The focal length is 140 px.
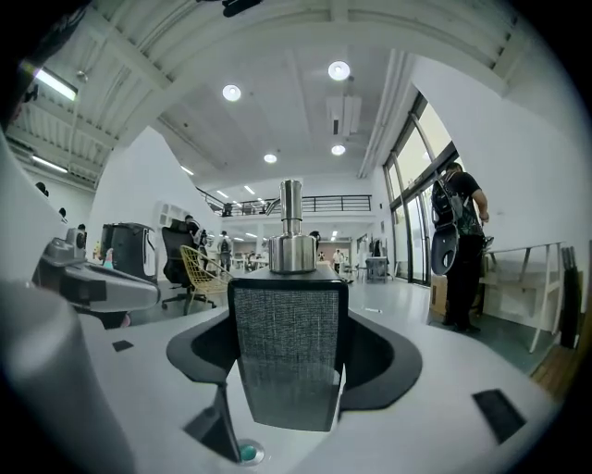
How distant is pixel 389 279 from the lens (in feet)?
13.379

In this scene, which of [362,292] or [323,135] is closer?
[362,292]

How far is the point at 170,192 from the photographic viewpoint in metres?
2.867

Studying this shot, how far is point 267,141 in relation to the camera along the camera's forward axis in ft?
16.384

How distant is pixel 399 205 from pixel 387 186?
1118 millimetres

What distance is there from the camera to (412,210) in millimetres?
3207

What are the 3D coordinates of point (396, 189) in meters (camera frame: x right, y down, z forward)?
(3.555, -1.686, 4.060)

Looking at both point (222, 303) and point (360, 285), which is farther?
point (360, 285)

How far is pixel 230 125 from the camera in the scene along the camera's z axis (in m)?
4.126

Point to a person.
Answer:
[458,245]

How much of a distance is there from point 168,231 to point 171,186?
253.3 centimetres

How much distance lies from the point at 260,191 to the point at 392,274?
22.693 ft

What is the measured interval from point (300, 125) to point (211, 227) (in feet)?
15.836

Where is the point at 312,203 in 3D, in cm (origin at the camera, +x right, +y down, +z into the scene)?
(83.1, -155.8, 611.9)

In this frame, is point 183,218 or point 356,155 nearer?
point 183,218

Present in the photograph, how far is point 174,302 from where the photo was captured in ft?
4.703

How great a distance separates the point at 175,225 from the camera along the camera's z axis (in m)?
1.535

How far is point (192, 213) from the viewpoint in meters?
3.629
